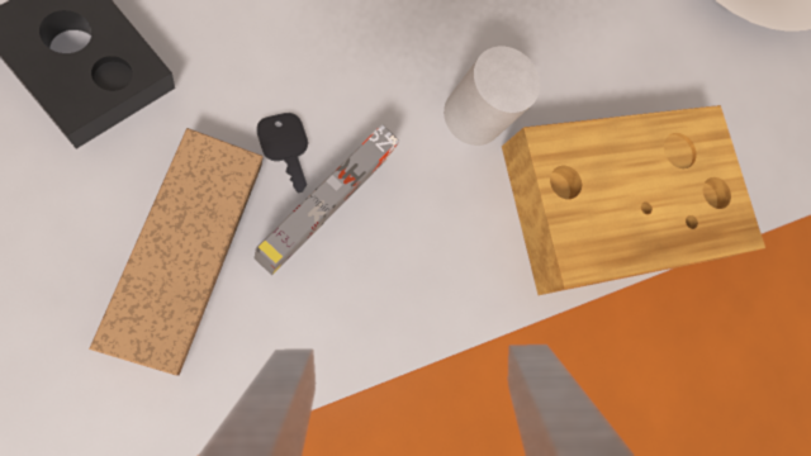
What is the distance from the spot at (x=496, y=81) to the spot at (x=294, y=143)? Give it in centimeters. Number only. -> 11
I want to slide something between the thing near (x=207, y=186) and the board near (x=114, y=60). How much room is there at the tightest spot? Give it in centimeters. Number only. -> 3
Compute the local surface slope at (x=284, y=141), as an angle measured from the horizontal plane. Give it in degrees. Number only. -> 0
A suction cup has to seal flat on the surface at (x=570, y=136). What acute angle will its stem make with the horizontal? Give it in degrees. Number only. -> 90
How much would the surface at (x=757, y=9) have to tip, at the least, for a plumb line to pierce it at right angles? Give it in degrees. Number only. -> 15
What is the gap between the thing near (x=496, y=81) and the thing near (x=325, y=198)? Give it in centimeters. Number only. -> 4
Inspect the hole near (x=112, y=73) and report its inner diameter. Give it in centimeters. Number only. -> 2
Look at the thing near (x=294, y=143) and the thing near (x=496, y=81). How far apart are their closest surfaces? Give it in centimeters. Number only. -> 8
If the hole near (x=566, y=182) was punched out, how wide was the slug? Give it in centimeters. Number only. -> 2
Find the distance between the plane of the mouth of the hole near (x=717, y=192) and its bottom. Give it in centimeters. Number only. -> 1
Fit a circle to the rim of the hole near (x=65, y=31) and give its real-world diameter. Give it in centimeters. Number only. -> 2
